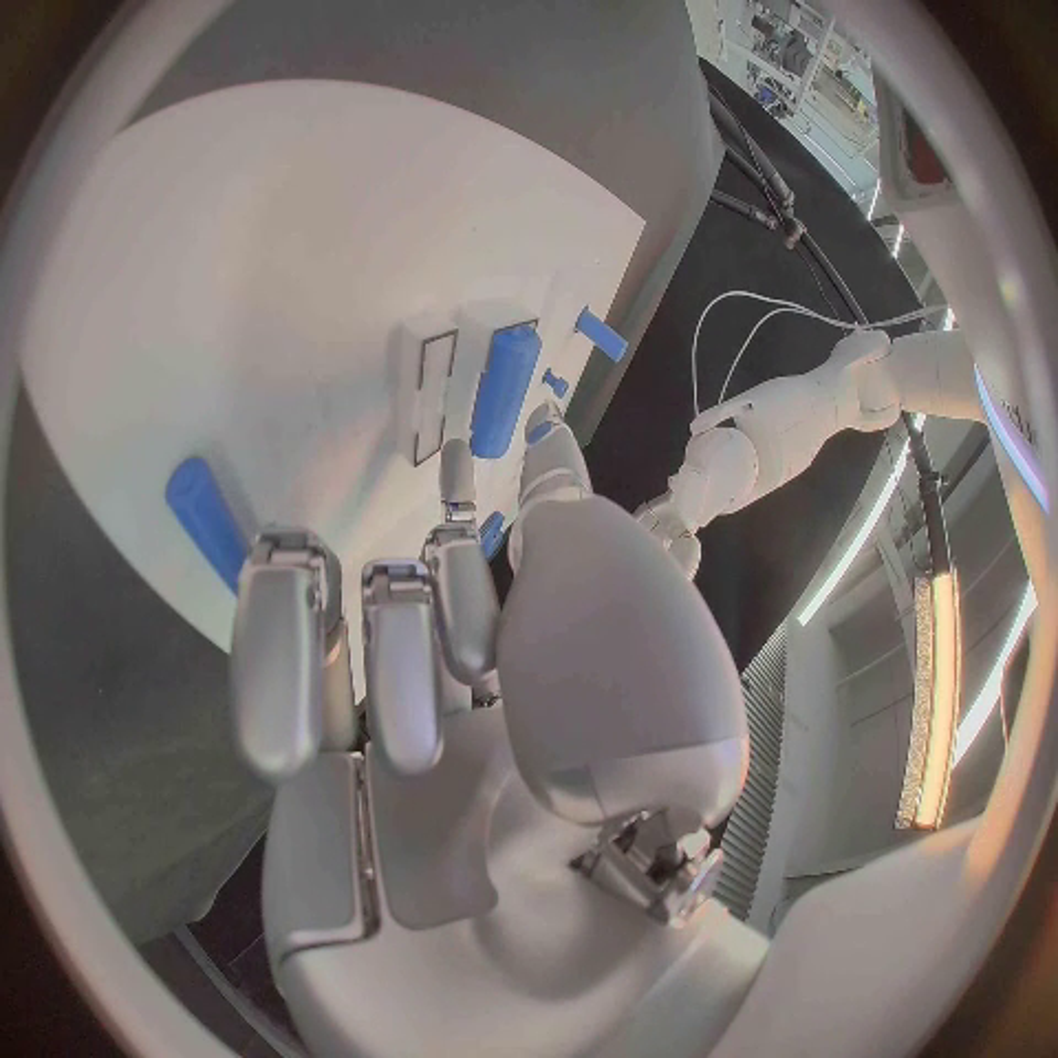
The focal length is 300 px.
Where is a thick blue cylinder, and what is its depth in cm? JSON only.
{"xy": [512, 358], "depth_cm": 12.7}
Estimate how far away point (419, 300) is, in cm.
9.6
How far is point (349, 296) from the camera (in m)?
0.072
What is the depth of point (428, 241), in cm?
8.2
